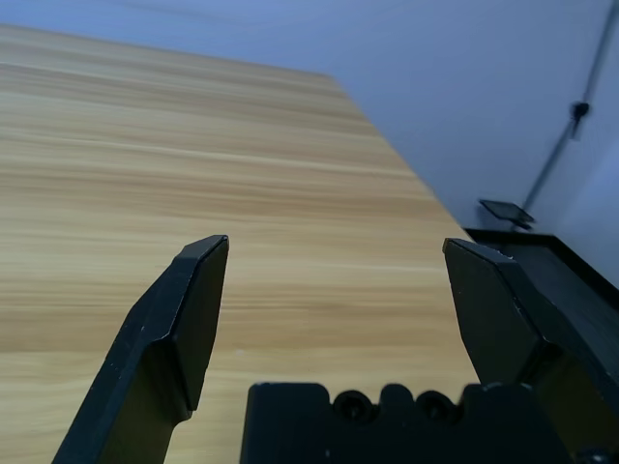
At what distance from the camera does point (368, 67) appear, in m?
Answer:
1.050 metres
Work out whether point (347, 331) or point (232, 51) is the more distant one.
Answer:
Point (232, 51)
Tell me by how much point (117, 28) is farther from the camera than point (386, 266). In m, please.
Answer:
0.523 metres
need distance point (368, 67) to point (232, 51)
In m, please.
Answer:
0.371 metres
